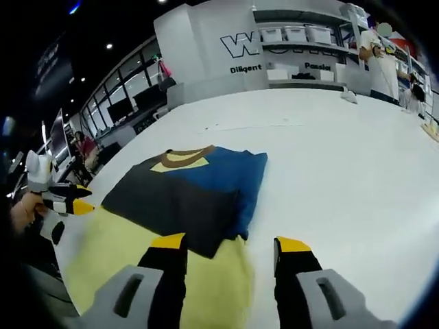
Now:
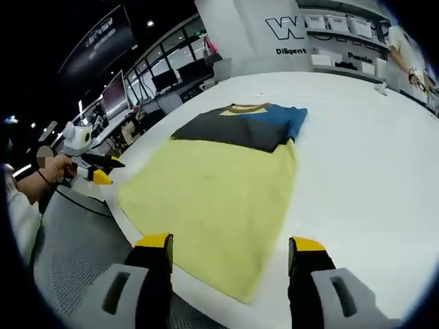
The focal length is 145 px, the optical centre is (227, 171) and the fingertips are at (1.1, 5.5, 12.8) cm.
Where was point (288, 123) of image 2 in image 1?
[237, 192]
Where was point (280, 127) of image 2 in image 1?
[222, 198]
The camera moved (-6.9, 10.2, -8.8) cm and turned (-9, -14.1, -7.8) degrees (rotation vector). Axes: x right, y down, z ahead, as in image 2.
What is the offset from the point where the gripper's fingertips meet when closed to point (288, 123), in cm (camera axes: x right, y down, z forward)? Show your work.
Match in image 1: (237, 192)
Lens distortion: too large to triangulate
Depth: about 27.1 cm
Right of the camera: about 12.6 cm
Down from the camera: about -10.1 cm
Offset = (right, down, depth) - fingertips = (12.6, -10.1, 27.1) - (1.1, 5.5, 12.8) = (11.5, -15.6, 14.3) cm
Between the fingers? no
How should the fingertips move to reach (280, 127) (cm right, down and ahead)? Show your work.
Match in image 1: (222, 198)
Lens distortion: too large to triangulate
Depth: about 27.4 cm
Right of the camera: about 10.7 cm
Down from the camera: about -9.2 cm
Offset = (right, down, depth) - fingertips = (10.7, -9.2, 27.4) - (1.1, 5.5, 12.8) = (9.6, -14.7, 14.6) cm
Between the fingers? no
